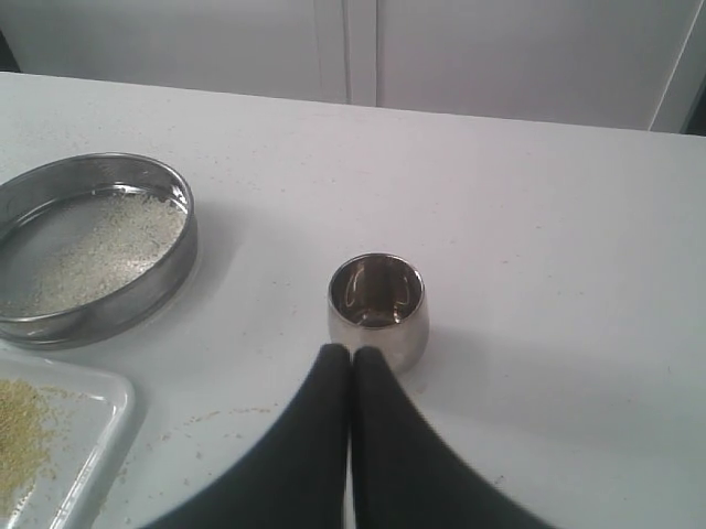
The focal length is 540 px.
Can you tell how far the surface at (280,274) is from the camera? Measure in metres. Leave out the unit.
0.495
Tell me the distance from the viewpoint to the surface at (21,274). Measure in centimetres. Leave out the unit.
50.5
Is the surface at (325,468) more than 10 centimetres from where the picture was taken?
no
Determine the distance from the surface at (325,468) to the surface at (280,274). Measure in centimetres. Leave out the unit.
42.8
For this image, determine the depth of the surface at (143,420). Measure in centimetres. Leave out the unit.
40.1
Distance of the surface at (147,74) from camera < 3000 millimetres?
yes
